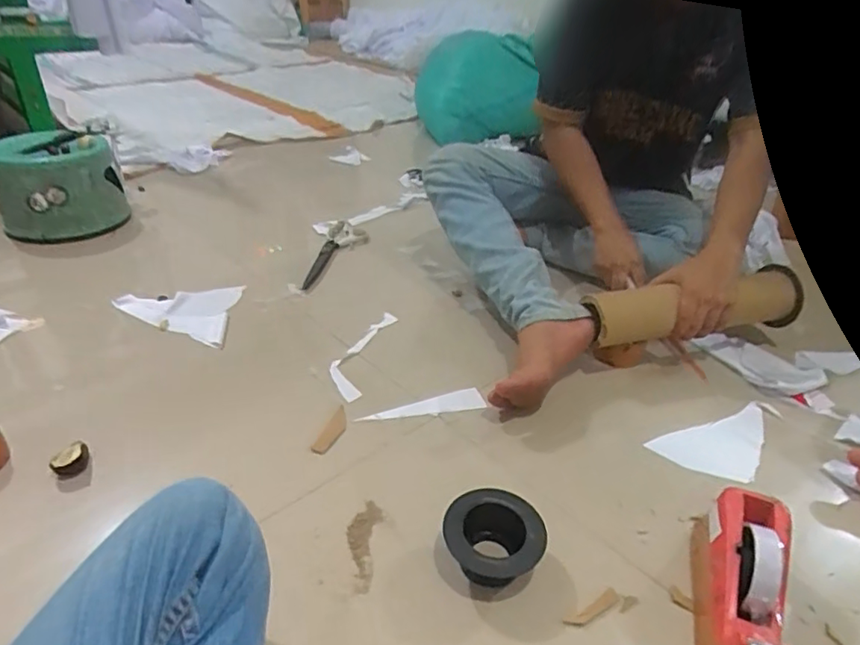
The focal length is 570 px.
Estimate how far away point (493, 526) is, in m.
0.591
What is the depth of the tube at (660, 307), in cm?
95.4
